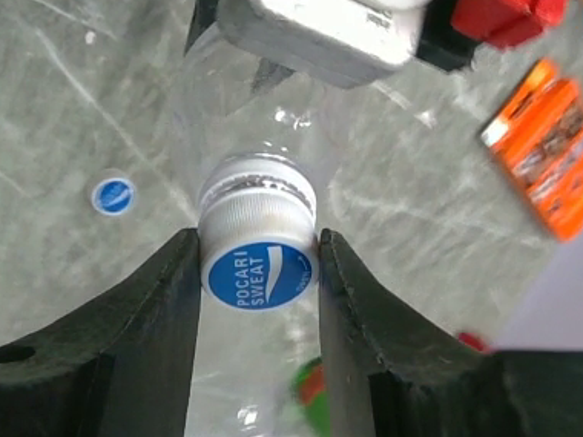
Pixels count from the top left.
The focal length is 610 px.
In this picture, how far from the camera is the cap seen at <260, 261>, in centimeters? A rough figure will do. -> 14 centimeters
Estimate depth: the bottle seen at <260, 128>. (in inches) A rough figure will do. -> 6 inches
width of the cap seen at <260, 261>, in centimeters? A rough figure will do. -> 3 centimeters
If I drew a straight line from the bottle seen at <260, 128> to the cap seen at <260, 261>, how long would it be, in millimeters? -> 38 millimeters
